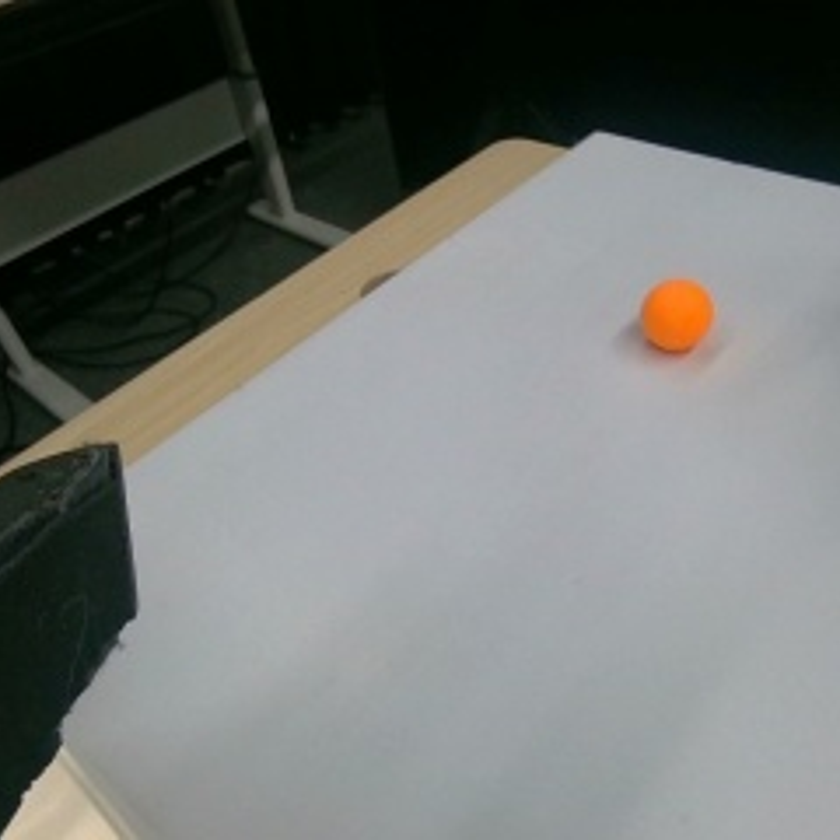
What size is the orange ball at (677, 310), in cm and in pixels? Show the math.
Real span ≈ 3.9 cm
Endpoints: (677, 281), (677, 351)
Span in pixels = 351 − 281 = 70 px
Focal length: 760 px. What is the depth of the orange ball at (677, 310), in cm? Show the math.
Distance from the camera = focal length × real span ÷ span in pixels = 760 × 3.9 ÷ 70 = 42.3 cm
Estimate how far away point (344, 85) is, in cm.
236.9
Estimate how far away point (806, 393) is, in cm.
41.2
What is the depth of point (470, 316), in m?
0.50
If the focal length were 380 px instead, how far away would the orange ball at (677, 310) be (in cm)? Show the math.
Distance from the camera = focal length × real span ÷ span in pixels = 380 × 3.9 ÷ 70 = 21.2 cm
